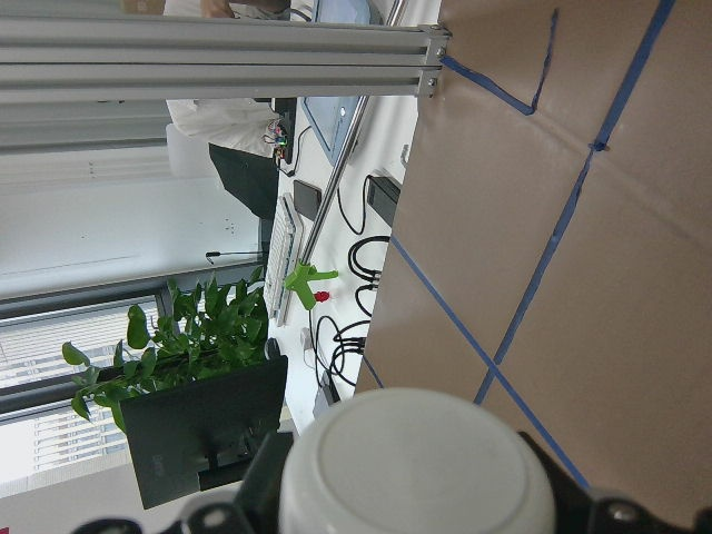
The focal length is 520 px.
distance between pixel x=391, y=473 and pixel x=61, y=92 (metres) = 0.413
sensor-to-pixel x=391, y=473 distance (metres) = 0.113
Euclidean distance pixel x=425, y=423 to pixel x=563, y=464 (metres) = 0.409
